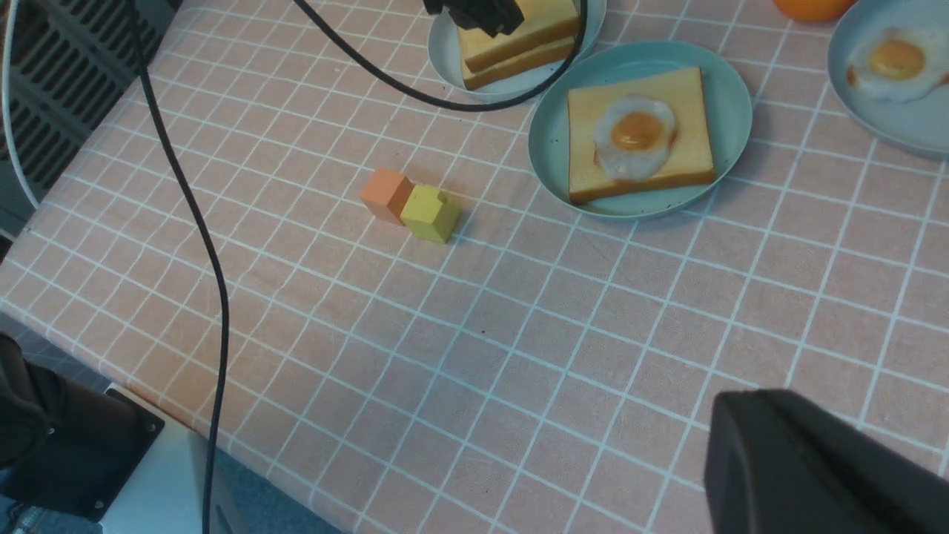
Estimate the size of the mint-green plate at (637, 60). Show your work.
Actual size ≈ 19.0 cm
Edge pixels: (530, 129), (750, 129)
Size in pixels = 750 - 530 = 220 px
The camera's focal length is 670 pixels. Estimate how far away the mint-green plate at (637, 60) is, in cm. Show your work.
Depth = focal length * actual size / size in pixels = 670 * 19.0 / 220 = 57.9 cm
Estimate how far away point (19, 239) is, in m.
0.815
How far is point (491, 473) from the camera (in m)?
0.498
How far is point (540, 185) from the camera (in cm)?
61.4
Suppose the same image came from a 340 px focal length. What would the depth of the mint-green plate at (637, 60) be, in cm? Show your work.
Depth = focal length * actual size / size in pixels = 340 * 19.0 / 220 = 29.4 cm
